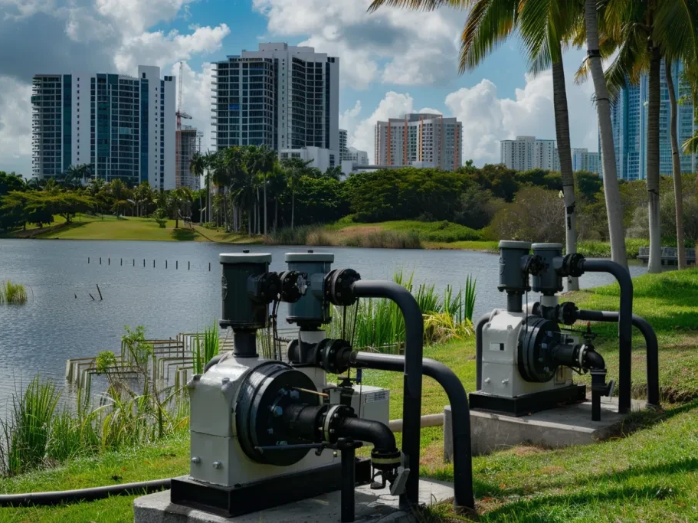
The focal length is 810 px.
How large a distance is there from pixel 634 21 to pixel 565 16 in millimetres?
7426

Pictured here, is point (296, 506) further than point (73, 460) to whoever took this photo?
No

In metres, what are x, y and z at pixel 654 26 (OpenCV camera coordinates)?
(7.27, -5.59, 19.31)

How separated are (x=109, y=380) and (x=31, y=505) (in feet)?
23.2

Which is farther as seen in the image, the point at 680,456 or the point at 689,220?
the point at 689,220

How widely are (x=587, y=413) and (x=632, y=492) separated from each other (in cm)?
287

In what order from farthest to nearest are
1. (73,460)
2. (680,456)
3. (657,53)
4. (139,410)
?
1. (657,53)
2. (139,410)
3. (73,460)
4. (680,456)

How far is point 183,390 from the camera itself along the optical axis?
1141 cm

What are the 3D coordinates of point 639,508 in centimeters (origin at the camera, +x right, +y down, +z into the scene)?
(141, 120, 395)

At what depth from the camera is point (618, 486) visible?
14.5ft

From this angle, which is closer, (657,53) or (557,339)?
(557,339)

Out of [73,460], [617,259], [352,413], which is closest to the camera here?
[352,413]

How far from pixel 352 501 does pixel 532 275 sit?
3514mm

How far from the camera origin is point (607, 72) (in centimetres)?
2507

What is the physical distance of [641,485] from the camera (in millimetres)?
4336

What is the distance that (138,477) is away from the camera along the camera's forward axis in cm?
662

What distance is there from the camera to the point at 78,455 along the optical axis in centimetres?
858

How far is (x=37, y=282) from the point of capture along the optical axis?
39548 mm

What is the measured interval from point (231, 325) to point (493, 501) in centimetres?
179

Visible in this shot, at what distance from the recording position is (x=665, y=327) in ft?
39.3

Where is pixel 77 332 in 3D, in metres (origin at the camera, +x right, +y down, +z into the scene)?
(-7.39, 1.94, 22.15)

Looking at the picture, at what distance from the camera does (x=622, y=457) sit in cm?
530

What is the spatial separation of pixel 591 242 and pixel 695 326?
46.0 m
